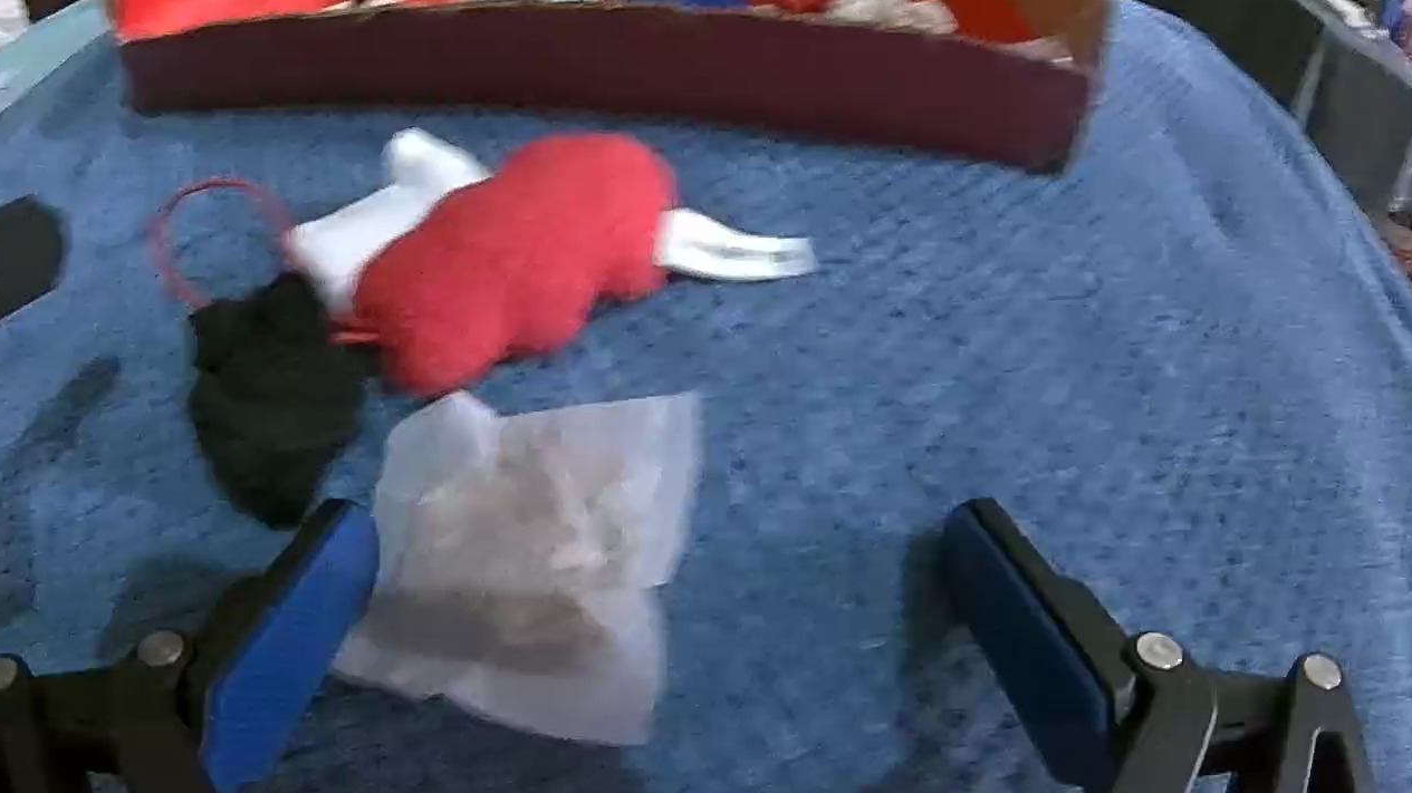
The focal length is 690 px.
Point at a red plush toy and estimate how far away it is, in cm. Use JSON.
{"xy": [509, 262], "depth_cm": 12.6}
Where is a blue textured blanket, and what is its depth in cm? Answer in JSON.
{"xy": [1166, 347], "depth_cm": 13.8}
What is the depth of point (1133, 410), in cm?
12.6
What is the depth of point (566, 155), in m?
0.14
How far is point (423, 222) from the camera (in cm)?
13.3
